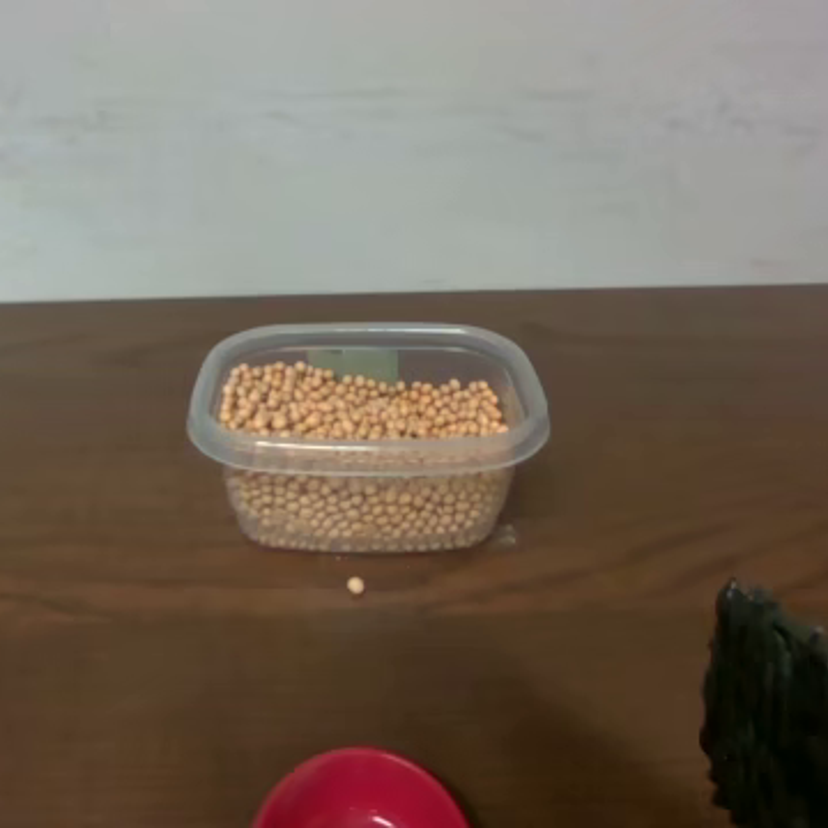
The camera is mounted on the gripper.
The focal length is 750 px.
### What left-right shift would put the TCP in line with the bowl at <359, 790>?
right 1.0 centimeters

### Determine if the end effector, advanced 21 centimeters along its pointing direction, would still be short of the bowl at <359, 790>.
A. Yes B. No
B

